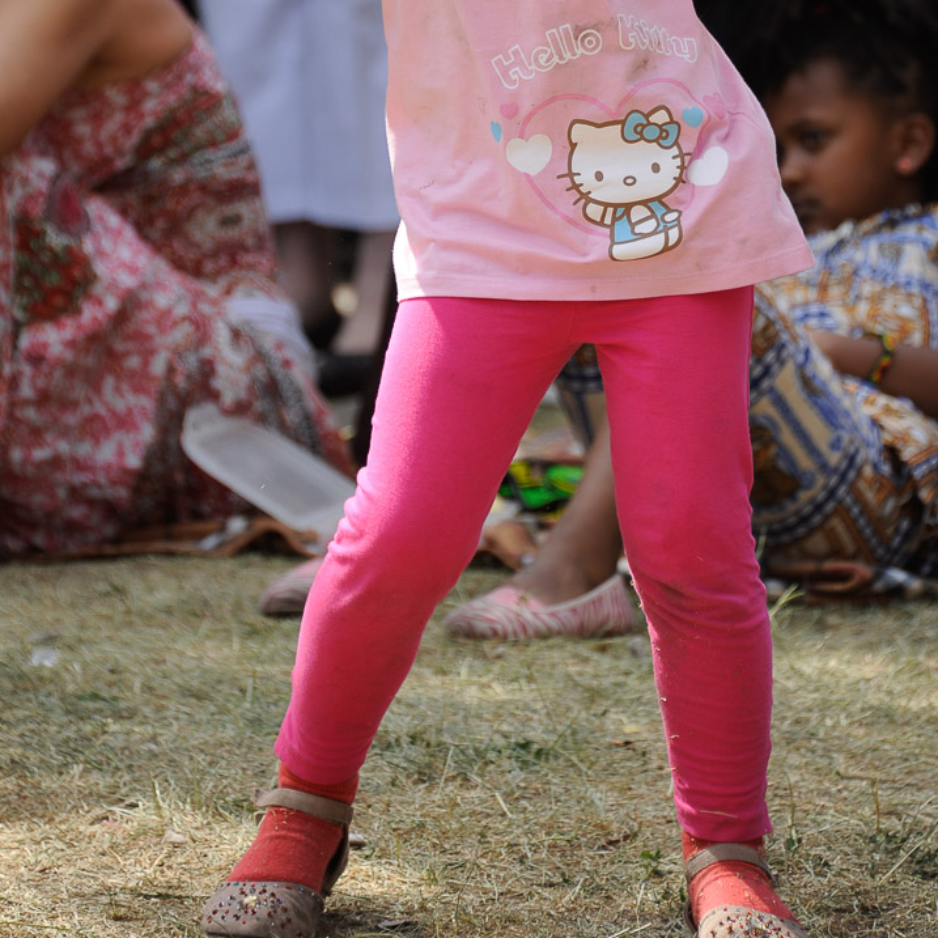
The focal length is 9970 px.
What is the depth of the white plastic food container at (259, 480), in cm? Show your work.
Edges: (184, 416), (341, 517)
Real size ≈ 15.5 cm
Size in pixels = √((341 - 184)² + (517 - 416)²) = 187 px
Distance from the camera = focal length · real size / size in pixels = 9970 · 15.5 / 187 = 826.4 cm
